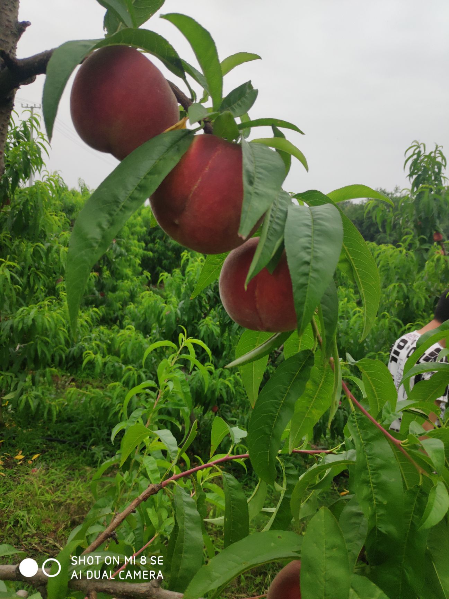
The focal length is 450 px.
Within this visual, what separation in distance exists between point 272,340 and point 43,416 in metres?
2.55

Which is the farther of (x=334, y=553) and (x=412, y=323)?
(x=412, y=323)

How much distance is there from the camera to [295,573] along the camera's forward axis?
40cm

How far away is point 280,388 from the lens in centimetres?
38

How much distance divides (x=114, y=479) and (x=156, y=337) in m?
1.52

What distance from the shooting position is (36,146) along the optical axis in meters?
2.40

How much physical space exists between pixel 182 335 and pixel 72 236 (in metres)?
0.90

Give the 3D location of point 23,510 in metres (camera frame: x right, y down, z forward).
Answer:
(-0.85, 0.89, 1.88)

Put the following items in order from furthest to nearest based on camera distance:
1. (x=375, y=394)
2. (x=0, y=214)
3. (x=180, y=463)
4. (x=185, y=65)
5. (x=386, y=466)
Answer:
(x=0, y=214) > (x=180, y=463) > (x=375, y=394) > (x=386, y=466) > (x=185, y=65)

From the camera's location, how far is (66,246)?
2.84 metres

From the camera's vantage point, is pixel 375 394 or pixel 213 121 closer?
pixel 213 121

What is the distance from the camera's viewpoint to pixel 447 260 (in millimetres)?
2227

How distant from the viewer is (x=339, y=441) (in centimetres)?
254

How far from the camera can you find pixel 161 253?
5.23 metres

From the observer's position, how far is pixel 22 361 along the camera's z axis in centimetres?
249

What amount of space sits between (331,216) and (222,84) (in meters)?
0.11

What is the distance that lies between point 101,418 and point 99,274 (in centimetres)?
182

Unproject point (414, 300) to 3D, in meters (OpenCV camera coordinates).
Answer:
(0.98, 0.01, 2.31)

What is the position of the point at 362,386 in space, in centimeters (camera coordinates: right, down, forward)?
(16, 10, 51)

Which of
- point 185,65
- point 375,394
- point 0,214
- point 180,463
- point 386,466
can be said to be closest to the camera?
point 185,65

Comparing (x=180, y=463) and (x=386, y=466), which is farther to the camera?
(x=180, y=463)

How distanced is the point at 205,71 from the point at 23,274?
2.58 meters

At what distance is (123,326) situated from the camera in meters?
3.67
